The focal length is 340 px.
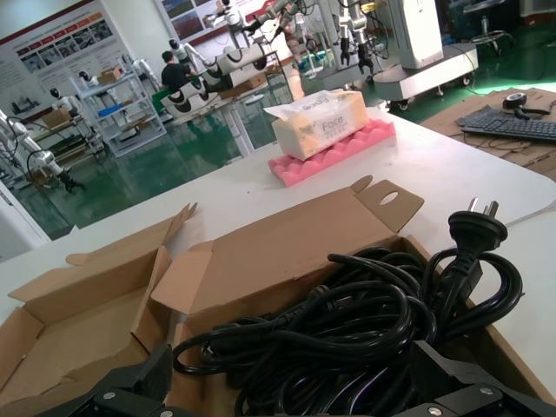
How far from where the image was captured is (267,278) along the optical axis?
1.185ft

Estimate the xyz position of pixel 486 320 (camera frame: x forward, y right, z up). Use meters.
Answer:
(0.204, 0.125, -0.067)

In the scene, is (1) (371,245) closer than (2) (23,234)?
Yes

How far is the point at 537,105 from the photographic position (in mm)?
1240

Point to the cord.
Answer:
[364,322]

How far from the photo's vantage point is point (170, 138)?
513.4 cm

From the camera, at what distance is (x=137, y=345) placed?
0.353 m

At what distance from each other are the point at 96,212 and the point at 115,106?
228.6cm

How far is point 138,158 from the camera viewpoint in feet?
15.754

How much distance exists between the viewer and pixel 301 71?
16.314 feet

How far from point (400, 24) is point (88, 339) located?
2.388m

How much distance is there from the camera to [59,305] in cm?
52.0

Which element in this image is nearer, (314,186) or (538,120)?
(314,186)

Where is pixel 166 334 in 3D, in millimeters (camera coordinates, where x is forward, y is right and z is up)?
(410, -137, -150)

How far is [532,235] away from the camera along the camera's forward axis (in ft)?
1.066

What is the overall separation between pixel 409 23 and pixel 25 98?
5.895m

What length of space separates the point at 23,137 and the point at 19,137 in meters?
0.024

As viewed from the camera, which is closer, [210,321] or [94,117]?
[210,321]
